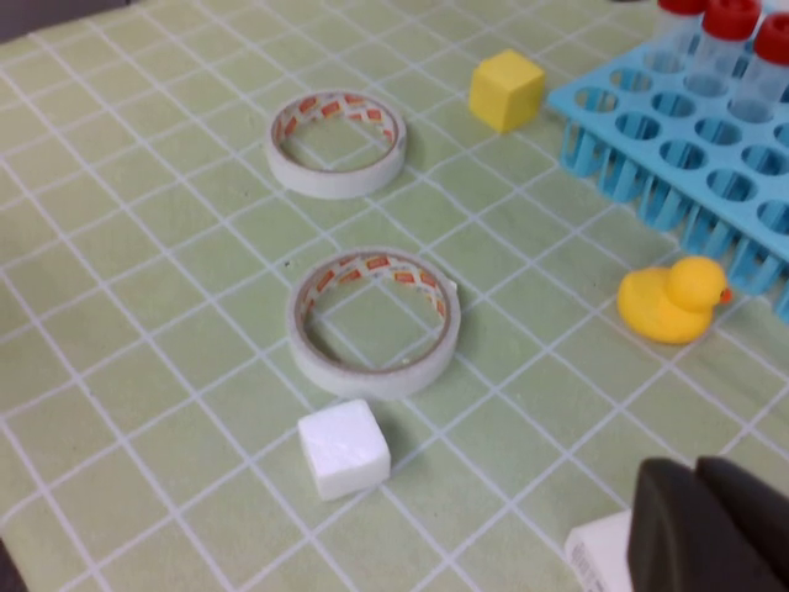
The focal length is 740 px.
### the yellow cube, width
Around 0.056 metres, I'd say.

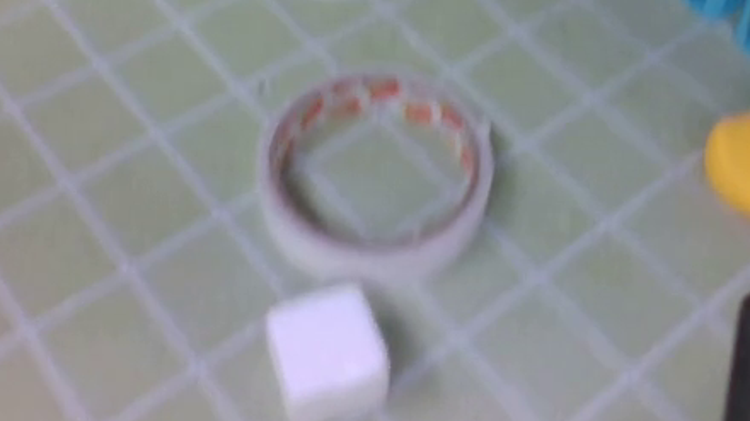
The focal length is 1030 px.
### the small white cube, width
Around 0.040 metres, I'd say.

